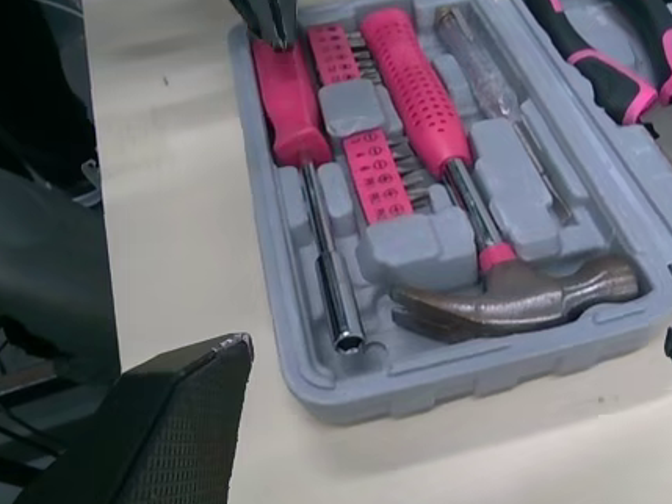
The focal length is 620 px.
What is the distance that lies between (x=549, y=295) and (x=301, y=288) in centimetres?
8.0

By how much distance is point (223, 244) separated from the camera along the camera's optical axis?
0.773 feet

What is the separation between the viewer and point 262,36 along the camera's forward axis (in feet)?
0.835

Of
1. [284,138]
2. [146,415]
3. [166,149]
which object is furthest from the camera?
[166,149]

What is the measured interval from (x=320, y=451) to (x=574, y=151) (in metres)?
0.142

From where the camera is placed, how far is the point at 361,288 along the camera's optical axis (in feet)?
0.679

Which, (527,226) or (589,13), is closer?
(527,226)

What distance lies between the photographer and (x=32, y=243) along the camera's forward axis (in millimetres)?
384

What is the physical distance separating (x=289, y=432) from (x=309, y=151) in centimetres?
11.1

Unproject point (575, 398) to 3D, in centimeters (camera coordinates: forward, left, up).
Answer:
(17.6, -7.2, -4.4)

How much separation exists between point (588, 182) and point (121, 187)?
0.602ft

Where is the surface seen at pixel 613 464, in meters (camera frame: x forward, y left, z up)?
(0.162, -0.077, -0.059)

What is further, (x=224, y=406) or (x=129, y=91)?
(x=129, y=91)

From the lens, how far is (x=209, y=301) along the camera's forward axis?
21.9cm

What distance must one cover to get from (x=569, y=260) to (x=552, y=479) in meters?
0.077

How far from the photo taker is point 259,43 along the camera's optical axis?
0.939 feet

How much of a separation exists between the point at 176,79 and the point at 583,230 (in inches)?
8.02

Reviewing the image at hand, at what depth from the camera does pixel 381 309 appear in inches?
7.89

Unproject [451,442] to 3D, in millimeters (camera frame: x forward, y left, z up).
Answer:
(173, -34, -55)

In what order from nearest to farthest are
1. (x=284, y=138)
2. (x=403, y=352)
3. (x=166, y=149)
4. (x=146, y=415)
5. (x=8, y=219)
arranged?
(x=146, y=415) → (x=403, y=352) → (x=284, y=138) → (x=166, y=149) → (x=8, y=219)

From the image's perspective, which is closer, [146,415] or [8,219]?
[146,415]

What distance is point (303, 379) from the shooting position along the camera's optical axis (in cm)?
18.0

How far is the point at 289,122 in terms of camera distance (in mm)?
249
